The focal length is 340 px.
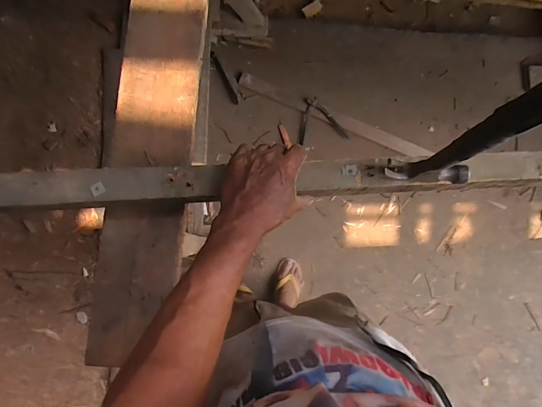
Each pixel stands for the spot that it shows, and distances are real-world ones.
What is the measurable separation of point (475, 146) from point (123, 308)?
0.47m

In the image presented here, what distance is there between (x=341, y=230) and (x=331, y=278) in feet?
0.60

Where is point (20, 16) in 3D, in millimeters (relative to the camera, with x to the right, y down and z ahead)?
(-798, -596, 1074)

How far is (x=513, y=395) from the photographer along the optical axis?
1241 mm

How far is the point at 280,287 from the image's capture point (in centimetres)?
118.8

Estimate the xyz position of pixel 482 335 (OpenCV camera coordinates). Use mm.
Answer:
(782, 486, 1249)

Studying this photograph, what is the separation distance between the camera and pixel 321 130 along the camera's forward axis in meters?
1.23

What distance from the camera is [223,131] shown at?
1193mm

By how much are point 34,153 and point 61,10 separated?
48.2 cm

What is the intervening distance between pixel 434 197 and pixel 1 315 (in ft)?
5.12

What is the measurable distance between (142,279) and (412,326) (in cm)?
113.9

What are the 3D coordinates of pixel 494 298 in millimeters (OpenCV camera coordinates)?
(831, 353, 1257)

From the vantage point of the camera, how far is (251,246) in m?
0.37

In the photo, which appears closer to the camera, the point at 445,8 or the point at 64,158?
the point at 64,158

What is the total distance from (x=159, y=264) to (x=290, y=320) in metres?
0.22

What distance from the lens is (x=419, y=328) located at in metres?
1.27

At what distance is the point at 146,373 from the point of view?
276 millimetres

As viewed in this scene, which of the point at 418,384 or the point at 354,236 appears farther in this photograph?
the point at 354,236

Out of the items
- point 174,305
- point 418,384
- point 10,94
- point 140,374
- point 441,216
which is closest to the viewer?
point 140,374

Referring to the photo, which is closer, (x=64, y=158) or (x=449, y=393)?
(x=64, y=158)

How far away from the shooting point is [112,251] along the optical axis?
0.47 meters

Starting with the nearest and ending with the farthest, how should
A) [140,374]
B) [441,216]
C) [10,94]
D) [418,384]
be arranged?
1. [140,374]
2. [418,384]
3. [10,94]
4. [441,216]

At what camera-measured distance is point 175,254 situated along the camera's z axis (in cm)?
47.7
